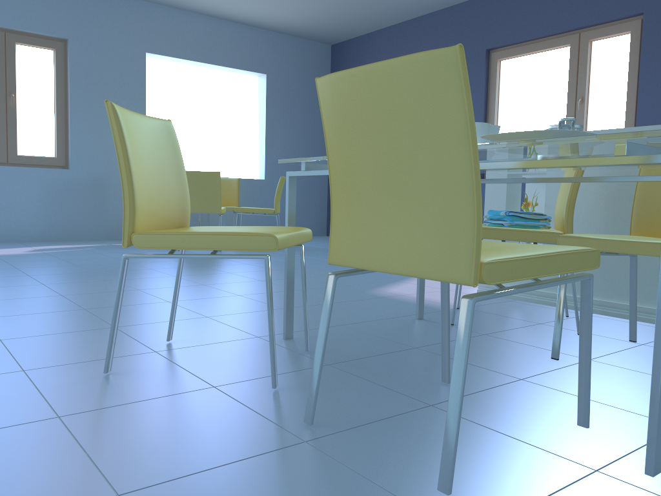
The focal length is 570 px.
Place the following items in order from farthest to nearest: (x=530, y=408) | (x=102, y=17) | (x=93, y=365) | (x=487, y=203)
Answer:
(x=102, y=17)
(x=487, y=203)
(x=93, y=365)
(x=530, y=408)

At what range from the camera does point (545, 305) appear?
2685 millimetres

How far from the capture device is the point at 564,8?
4920mm

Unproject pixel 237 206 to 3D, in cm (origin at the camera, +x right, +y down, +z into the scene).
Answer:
(-104, -47, 643)

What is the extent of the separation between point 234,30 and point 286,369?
5.90 metres

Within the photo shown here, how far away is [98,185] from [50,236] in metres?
0.69

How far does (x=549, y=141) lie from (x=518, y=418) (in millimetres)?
596

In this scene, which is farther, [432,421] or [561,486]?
[432,421]

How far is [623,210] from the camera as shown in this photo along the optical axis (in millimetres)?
2410

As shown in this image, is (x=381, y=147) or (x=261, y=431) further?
(x=261, y=431)

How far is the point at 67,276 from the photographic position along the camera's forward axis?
3262mm

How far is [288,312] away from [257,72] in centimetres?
552

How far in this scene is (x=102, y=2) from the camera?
5.73 meters

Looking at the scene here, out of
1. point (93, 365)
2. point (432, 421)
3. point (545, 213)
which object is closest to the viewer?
point (432, 421)

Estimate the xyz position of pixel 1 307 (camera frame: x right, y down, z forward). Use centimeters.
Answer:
(-133, 24, 231)

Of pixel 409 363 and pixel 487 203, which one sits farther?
pixel 487 203

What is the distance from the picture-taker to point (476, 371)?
1.59 m

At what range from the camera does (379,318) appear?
229 cm

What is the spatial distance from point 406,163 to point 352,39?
6652 mm

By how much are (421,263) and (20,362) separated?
120 centimetres

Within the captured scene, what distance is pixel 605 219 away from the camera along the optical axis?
2.47 metres

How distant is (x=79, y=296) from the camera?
2.62 meters

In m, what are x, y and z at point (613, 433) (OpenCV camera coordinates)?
(0.58, 0.38, 1.18)
